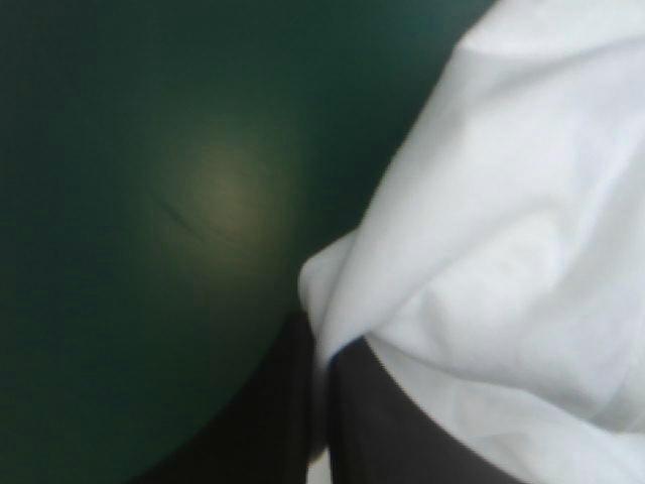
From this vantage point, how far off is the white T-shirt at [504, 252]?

Estimated at 14.8 centimeters.

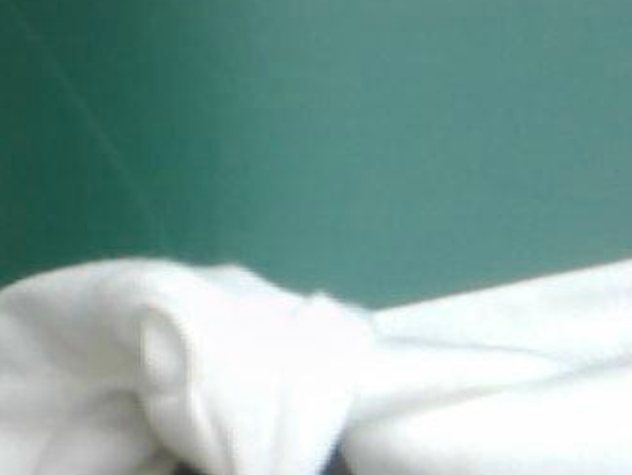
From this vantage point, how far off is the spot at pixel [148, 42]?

Estimated at 22.1 centimeters.

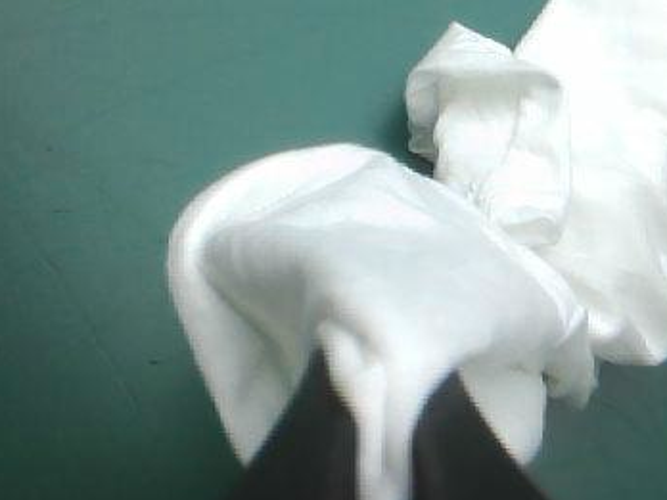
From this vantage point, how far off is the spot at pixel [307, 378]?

Estimated at 10.8 centimeters.

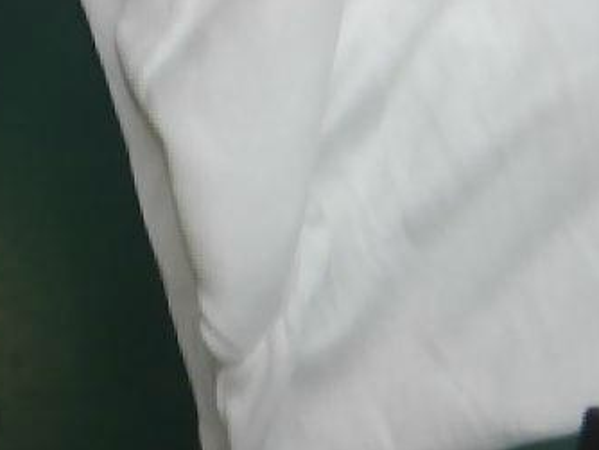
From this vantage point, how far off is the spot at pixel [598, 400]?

Estimated at 23.0 centimeters.

